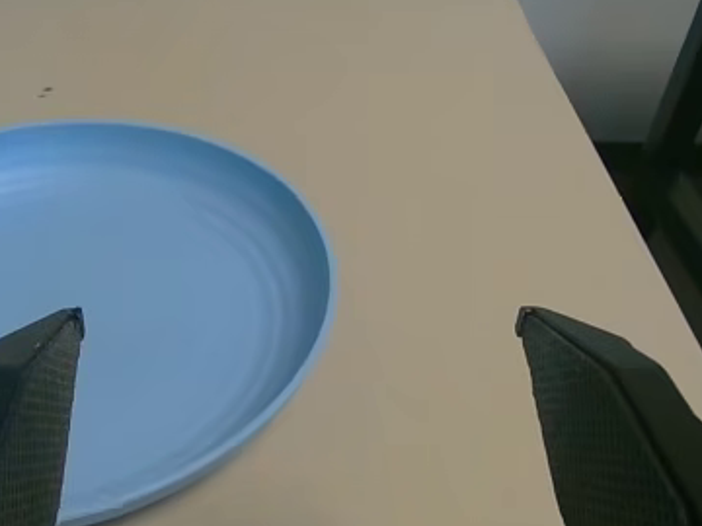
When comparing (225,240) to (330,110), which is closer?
(225,240)

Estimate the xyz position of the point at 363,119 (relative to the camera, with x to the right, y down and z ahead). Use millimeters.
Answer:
(5, -72, 396)

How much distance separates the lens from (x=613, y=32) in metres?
1.23

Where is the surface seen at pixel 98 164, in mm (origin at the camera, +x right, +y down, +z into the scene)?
(-108, -43, 320)

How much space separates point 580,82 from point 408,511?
3.829 ft

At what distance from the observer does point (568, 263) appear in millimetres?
317

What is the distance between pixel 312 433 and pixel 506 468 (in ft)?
0.20

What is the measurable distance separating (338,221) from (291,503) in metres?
0.14

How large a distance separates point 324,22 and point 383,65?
65mm

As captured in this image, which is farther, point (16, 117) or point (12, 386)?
point (16, 117)

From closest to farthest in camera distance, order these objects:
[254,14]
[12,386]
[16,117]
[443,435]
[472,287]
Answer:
[12,386] < [443,435] < [472,287] < [16,117] < [254,14]

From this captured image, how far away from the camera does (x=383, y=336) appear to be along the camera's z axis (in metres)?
0.28

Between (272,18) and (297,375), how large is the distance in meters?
0.32

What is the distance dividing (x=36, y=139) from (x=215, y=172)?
0.08 meters

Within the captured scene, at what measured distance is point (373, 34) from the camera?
18.62 inches

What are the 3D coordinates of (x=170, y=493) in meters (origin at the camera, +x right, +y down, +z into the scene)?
(-0.051, 0.065, 0.209)

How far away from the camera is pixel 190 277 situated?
0.28 m

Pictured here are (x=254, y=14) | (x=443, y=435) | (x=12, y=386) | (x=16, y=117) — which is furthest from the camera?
(x=254, y=14)

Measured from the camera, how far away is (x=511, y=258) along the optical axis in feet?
1.04

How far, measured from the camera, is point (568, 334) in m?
0.12

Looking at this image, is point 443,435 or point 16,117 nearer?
point 443,435

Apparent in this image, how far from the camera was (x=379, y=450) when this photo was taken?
240 millimetres

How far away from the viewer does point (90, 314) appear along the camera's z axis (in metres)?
0.27
